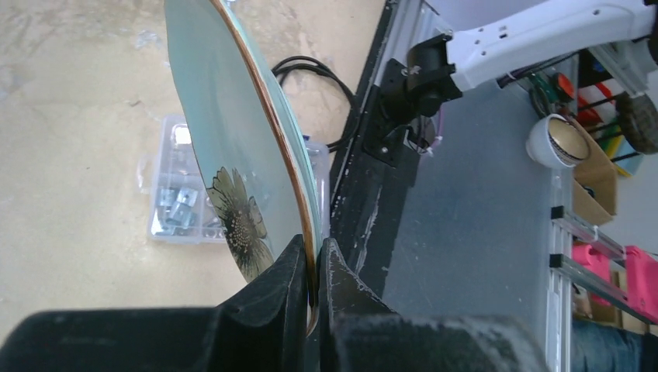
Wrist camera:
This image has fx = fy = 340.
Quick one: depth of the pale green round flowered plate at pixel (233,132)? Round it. Approximately 17 cm
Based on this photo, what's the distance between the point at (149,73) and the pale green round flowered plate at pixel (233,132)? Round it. Approximately 31 cm
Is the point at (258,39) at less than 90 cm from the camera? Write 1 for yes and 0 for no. 1
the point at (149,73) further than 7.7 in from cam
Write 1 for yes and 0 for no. 1
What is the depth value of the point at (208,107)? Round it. Approximately 17 cm
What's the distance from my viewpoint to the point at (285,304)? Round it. Approximately 8 cm
